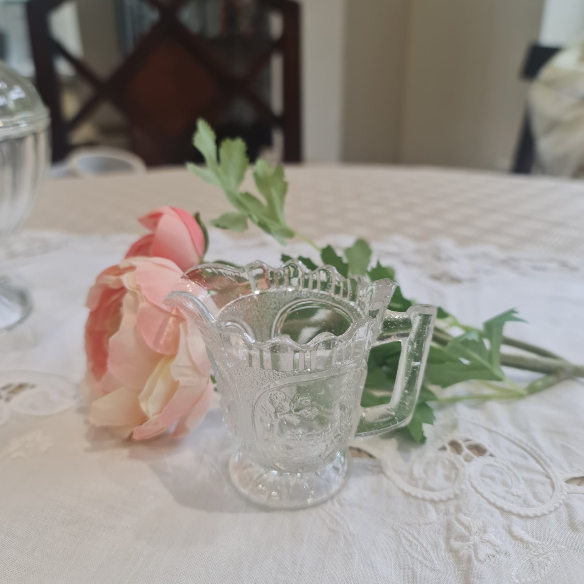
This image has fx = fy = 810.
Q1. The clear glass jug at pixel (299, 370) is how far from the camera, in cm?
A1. 26.7cm

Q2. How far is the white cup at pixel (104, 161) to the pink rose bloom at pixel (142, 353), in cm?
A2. 56.4cm

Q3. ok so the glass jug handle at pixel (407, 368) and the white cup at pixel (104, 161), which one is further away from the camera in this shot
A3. the white cup

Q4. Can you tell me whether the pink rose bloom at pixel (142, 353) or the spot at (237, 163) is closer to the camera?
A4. the pink rose bloom at pixel (142, 353)

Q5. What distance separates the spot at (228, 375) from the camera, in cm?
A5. 27.8cm

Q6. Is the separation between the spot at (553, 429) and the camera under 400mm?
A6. yes

